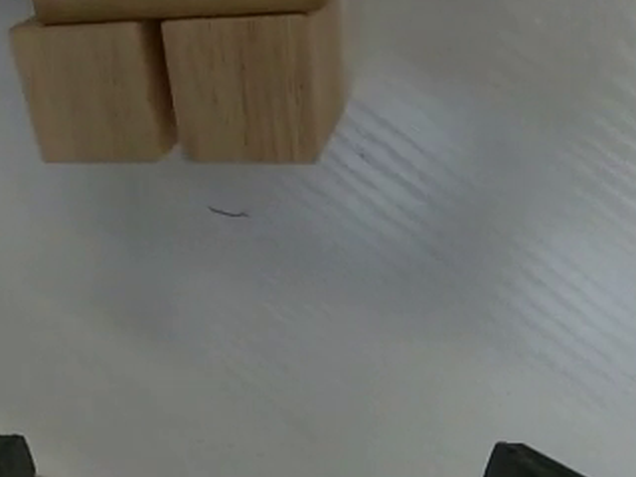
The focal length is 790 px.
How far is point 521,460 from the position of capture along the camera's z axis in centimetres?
12.7

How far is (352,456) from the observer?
23.7 centimetres

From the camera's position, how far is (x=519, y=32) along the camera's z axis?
6.72 inches

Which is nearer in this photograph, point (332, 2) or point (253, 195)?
point (332, 2)

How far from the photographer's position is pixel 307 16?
0.149 metres

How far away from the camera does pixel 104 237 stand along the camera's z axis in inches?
8.58

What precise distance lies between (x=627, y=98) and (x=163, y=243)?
119 millimetres

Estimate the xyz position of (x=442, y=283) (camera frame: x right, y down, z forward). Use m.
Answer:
(0.031, 0.012, 0.202)

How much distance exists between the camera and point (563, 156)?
18.1 centimetres

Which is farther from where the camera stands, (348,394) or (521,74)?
(348,394)

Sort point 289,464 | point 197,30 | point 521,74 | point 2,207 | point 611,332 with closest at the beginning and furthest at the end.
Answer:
point 197,30
point 521,74
point 611,332
point 2,207
point 289,464

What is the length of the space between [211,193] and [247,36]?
0.060 m

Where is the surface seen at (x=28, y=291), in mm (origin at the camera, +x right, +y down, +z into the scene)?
(-88, 16, 233)

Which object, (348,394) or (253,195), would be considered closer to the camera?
(253,195)

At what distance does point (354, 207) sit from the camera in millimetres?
198

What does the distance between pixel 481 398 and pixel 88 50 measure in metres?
0.136

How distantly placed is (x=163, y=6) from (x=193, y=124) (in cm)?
2.3

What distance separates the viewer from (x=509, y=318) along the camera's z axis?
0.666ft

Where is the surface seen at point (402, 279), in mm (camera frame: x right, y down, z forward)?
(22, 11, 204)

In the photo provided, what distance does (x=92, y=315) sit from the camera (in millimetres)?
233

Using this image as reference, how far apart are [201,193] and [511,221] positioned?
0.255 feet

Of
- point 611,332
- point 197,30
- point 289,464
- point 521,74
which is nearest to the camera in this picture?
point 197,30

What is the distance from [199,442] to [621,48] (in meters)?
0.166
